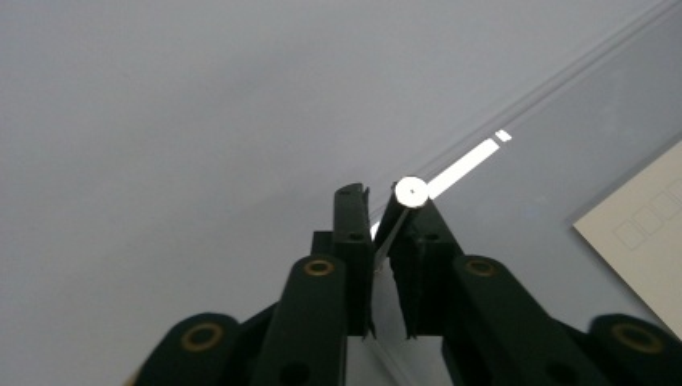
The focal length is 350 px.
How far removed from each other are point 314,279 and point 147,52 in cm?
14.7

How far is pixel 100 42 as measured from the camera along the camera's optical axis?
160mm

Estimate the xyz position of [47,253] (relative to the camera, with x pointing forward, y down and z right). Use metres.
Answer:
(0.125, 0.022, -0.106)

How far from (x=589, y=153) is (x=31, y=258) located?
0.212 metres

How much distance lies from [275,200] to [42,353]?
9.1 cm

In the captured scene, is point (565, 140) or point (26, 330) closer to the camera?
point (26, 330)

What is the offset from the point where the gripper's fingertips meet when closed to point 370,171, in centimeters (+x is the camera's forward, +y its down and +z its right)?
(1.5, -1.4, 0.1)

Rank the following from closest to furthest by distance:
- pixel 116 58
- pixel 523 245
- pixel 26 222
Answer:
pixel 523 245 < pixel 26 222 < pixel 116 58

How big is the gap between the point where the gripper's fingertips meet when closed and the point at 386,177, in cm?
1.9

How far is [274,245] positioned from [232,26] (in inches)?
4.55

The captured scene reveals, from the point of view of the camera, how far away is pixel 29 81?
0.152 m

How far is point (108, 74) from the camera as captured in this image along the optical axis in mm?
154

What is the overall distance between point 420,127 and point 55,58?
166 millimetres

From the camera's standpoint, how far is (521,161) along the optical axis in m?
0.130

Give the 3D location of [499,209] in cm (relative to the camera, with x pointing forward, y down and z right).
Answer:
(11.6, 0.6, 5.4)

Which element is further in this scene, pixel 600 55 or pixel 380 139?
pixel 600 55

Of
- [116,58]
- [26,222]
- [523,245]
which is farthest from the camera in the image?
[116,58]

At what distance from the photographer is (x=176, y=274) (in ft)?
0.338

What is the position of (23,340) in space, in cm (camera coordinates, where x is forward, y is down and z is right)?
(11.4, 4.9, -10.5)

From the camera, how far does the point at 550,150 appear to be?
0.445ft

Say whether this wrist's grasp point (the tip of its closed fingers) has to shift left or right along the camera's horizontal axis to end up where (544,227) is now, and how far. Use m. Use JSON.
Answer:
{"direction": "right", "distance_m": 0.056}

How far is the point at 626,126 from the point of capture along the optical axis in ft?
0.489

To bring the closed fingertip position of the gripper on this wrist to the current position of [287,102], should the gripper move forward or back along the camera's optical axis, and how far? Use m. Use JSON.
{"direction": "forward", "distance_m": 0.038}

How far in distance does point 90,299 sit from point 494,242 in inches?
5.41

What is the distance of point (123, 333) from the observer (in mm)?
98

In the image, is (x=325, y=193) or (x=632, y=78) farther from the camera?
(x=632, y=78)

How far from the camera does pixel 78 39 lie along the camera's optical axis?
161mm
